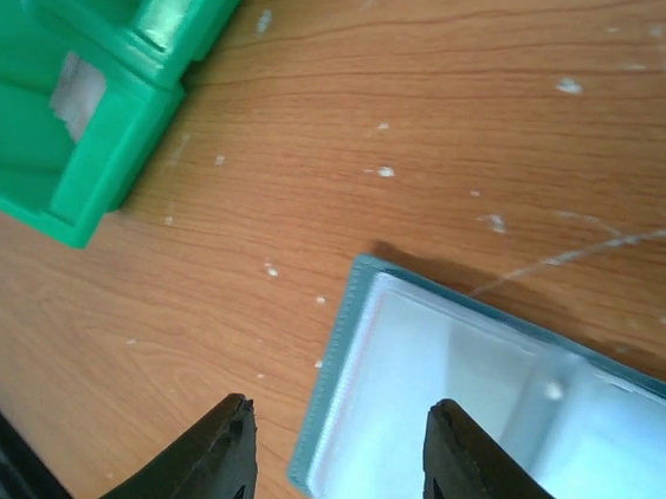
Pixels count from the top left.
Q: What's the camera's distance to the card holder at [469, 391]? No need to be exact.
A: around 14 cm
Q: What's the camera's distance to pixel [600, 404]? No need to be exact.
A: around 12 cm
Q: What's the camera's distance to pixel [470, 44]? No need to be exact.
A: around 16 cm
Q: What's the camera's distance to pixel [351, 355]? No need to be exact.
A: around 17 cm
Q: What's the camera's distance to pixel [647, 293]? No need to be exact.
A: around 13 cm
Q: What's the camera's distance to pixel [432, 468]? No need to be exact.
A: around 9 cm
